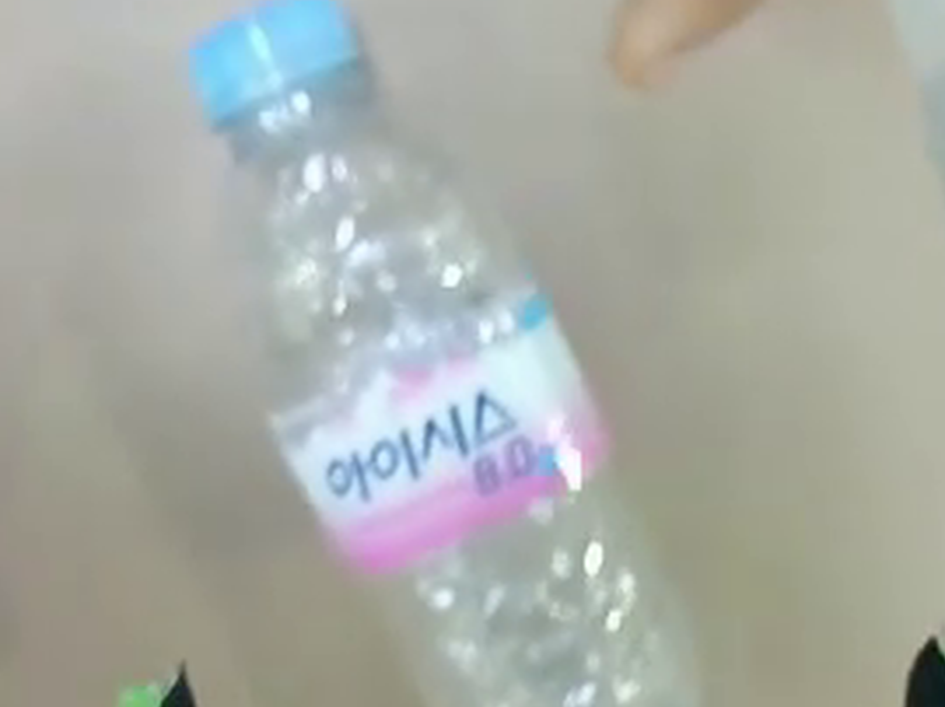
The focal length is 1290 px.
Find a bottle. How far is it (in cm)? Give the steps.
Pixel: (442, 442)
Endpoints: (296, 478), (565, 343)
Apparent span = √((565 − 296)² + (478 − 343)²) = 301 px
Real span ≈ 5.6 cm
Depth = focal length × real span / apparent span = 1290 × 5.6 / 301 = 24.0 cm
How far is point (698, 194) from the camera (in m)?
0.275
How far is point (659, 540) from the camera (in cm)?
28.5
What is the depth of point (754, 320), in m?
0.281
